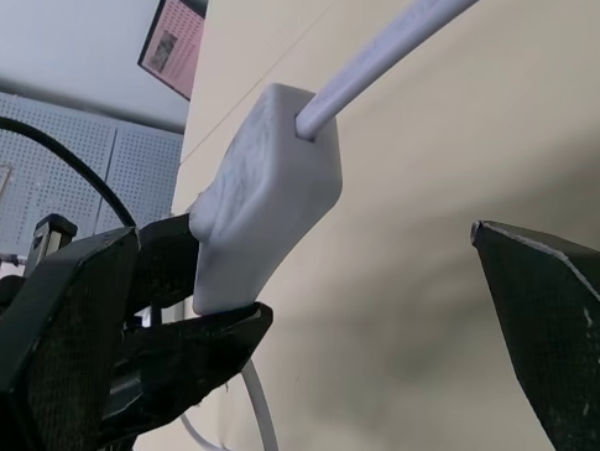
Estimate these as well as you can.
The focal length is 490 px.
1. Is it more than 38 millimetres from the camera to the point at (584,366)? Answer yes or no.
Yes.
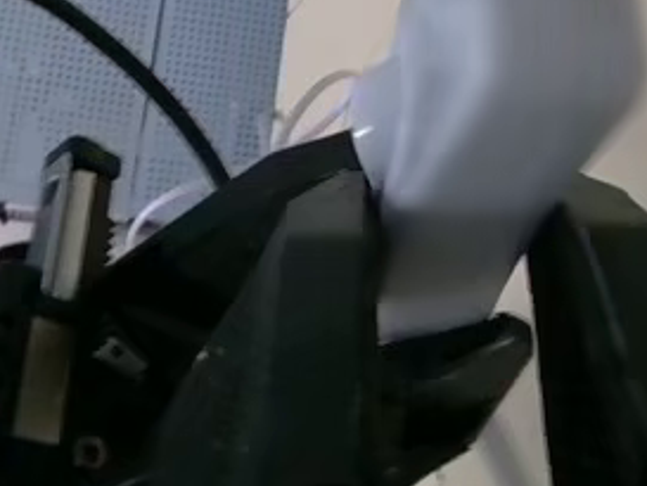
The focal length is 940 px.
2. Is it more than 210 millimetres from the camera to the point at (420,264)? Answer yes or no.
No.
